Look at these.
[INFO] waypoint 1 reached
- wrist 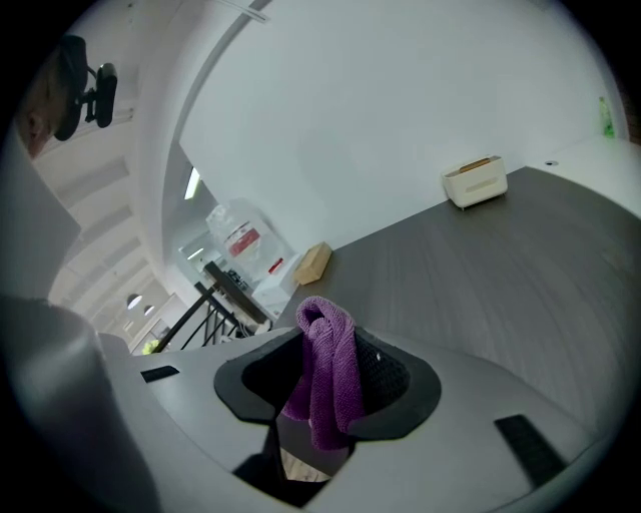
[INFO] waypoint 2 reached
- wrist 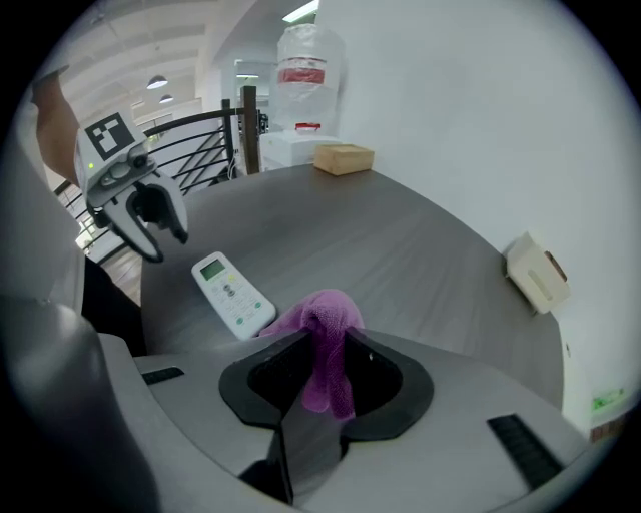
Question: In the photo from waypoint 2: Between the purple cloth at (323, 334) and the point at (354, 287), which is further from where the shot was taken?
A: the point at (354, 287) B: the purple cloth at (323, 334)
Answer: A: the point at (354, 287)

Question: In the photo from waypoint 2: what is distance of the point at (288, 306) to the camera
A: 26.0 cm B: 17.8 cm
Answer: B: 17.8 cm

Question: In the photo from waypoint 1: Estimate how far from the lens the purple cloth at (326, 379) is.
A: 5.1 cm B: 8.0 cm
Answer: B: 8.0 cm

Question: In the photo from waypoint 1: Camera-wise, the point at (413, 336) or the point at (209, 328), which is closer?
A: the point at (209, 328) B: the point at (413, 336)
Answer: B: the point at (413, 336)

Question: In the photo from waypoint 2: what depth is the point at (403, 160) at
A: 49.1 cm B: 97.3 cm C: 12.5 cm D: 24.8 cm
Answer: A: 49.1 cm

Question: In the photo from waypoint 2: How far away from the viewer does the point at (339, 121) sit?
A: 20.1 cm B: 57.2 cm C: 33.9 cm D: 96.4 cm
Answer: B: 57.2 cm

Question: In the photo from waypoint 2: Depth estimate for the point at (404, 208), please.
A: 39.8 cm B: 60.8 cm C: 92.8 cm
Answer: A: 39.8 cm

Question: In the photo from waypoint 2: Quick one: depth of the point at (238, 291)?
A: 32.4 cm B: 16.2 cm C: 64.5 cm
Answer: B: 16.2 cm

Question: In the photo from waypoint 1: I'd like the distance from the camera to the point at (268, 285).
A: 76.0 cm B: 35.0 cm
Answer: A: 76.0 cm

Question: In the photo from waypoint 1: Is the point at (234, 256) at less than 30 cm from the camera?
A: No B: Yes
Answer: A: No

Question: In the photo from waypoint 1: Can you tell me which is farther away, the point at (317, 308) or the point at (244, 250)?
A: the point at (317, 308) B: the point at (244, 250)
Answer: B: the point at (244, 250)

